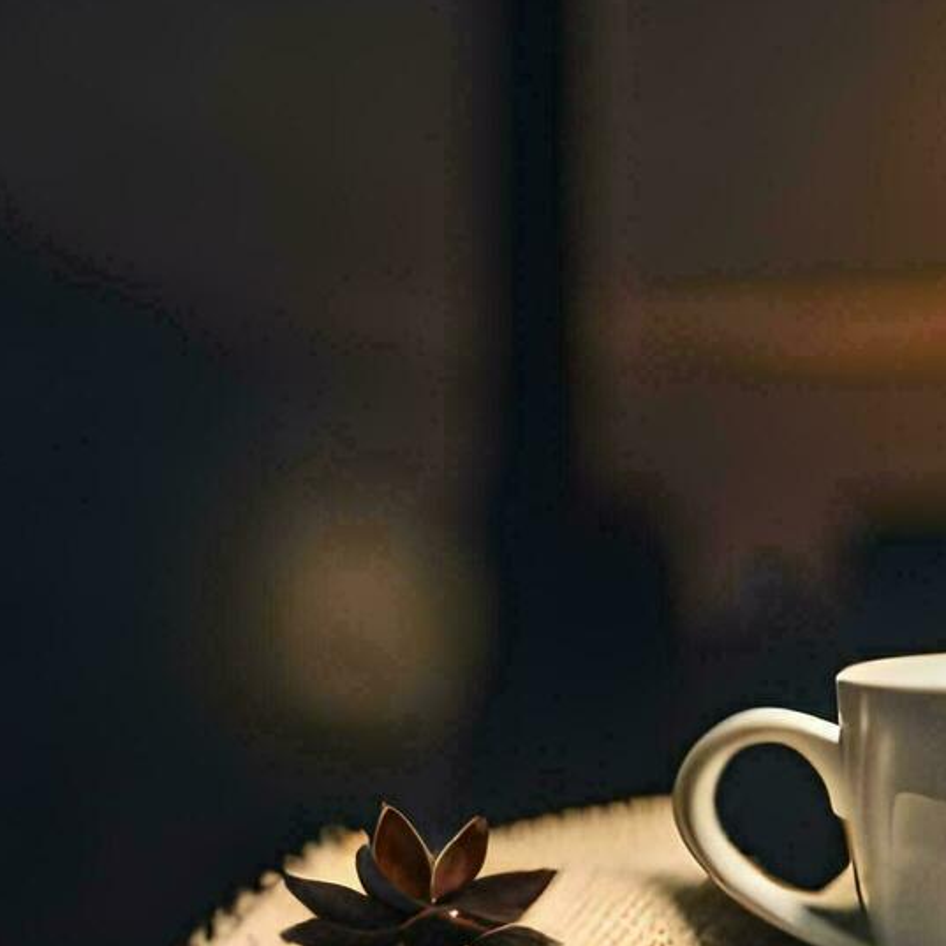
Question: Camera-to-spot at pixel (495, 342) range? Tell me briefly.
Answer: Estimated at 983mm.

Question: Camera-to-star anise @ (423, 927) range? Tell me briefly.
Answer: Estimated at 760mm.

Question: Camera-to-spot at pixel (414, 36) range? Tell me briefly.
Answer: Estimated at 983mm.

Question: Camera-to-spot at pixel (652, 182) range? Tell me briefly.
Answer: Estimated at 980mm.

